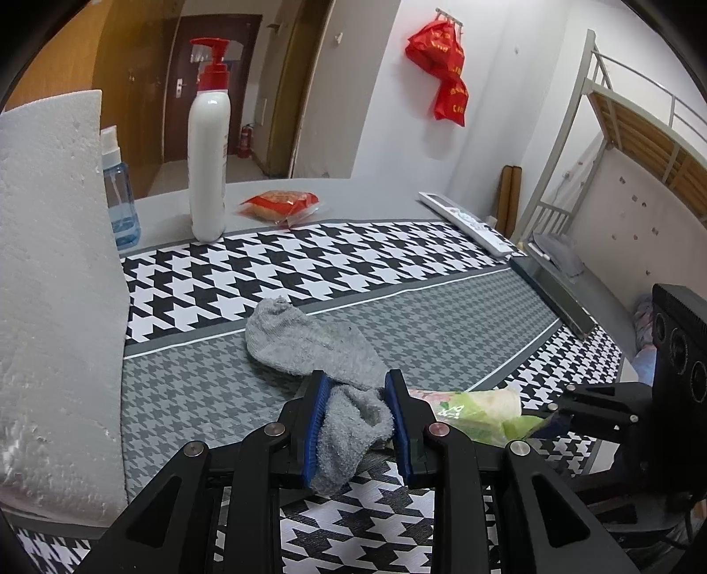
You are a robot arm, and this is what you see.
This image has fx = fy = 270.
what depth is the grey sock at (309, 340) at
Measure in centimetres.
The camera is 16 cm from the grey sock at (309, 340).
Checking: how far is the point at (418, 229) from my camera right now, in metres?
It's about 0.36 m away.
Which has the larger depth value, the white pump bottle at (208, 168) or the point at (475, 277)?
Looks like the point at (475, 277).
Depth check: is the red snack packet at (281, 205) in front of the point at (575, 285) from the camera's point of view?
Yes.
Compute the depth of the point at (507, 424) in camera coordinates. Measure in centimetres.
I'd estimate 12 cm.
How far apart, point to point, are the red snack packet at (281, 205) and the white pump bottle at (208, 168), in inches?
Estimated: 4 in.
